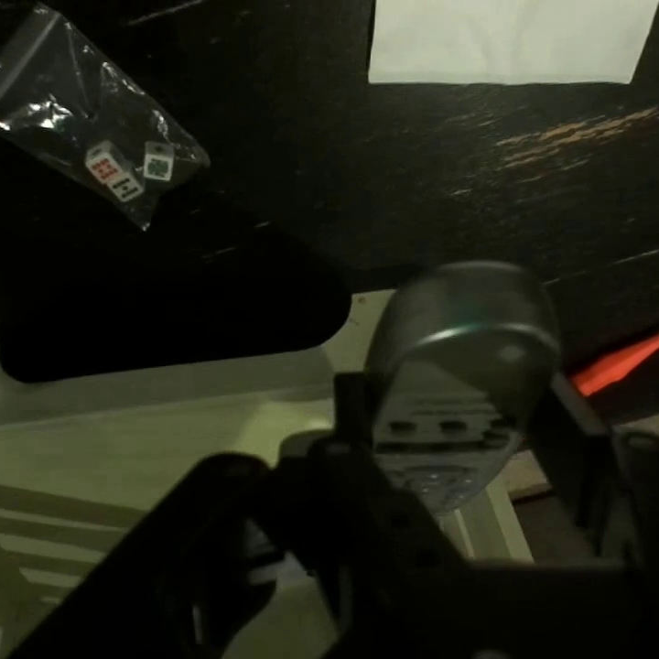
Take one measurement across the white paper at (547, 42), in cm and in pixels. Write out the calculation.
Real size ≈ 16.0 cm
Edges: (372, 42), (644, 42)
Size in the image = 644 - 372 = 272 px
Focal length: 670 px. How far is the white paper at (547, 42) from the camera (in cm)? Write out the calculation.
Depth = focal length × real size / size in the image = 670 × 16.0 / 272 = 39.4 cm
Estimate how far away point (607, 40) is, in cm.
38.8
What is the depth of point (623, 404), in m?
0.686
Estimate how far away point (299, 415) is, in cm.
46.9
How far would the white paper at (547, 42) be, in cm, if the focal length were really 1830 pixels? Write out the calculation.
Depth = focal length × real size / size in the image = 1830 × 16.0 / 272 = 107.6 cm
